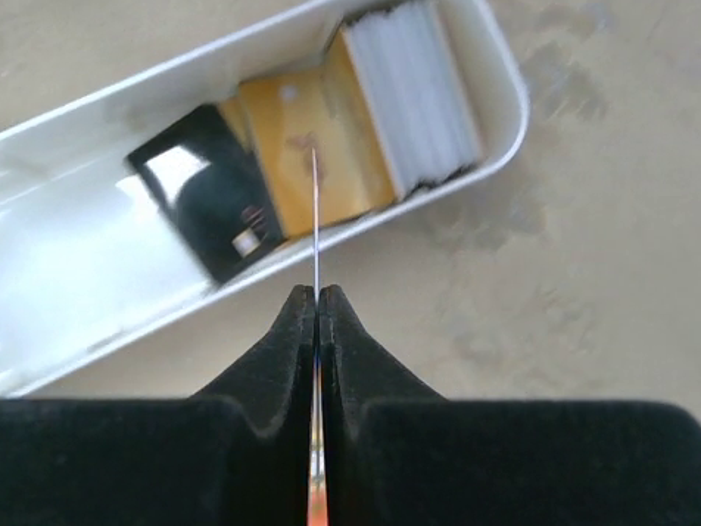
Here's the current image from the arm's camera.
distance between the surface at x=289, y=339 and the surface at x=606, y=242: 0.31 meters
depth at the surface at x=289, y=339: 0.10 meters
which farther the surface at x=446, y=286 or the surface at x=421, y=193: the surface at x=446, y=286
the surface at x=148, y=382 to the surface at x=446, y=286 dist: 0.18 meters
true distance the surface at x=619, y=22 to the surface at x=220, y=168: 0.27 meters
